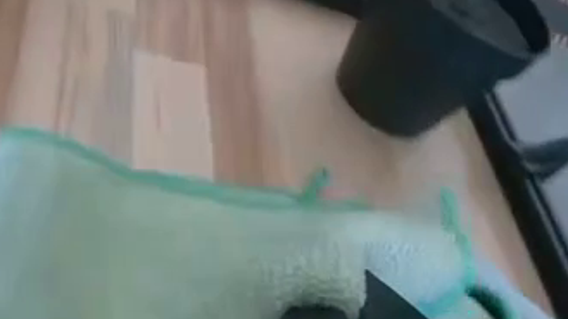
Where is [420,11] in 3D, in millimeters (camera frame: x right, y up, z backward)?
(76, 82, -320)

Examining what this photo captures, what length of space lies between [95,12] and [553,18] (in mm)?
3422

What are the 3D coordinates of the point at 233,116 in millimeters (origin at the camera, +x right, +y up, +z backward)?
(-30, 25, -333)

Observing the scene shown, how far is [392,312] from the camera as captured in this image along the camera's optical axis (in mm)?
83

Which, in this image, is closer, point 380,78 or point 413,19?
point 413,19

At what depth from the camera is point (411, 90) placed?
355 millimetres

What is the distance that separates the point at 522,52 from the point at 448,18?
76mm

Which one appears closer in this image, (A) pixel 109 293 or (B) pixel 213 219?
(A) pixel 109 293

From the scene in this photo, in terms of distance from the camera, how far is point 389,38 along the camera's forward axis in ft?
1.136

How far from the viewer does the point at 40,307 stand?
0.694 ft

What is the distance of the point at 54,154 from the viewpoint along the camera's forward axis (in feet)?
0.830

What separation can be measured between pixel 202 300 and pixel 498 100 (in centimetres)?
30.8

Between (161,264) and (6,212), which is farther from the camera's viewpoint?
(161,264)

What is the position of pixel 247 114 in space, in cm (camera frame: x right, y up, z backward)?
(-2.2, 2.6, -33.9)

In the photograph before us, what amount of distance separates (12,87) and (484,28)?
0.274 metres

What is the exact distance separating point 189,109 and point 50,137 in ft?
0.271

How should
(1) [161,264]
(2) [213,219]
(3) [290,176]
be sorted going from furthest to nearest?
(3) [290,176]
(2) [213,219]
(1) [161,264]

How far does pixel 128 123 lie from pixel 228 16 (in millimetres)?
135

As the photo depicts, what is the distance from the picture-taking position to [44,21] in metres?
0.312

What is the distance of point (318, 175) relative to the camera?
0.334m

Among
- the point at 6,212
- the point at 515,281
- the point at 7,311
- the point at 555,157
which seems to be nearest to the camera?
the point at 7,311

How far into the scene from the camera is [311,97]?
378 mm

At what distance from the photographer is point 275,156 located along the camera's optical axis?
0.328 meters
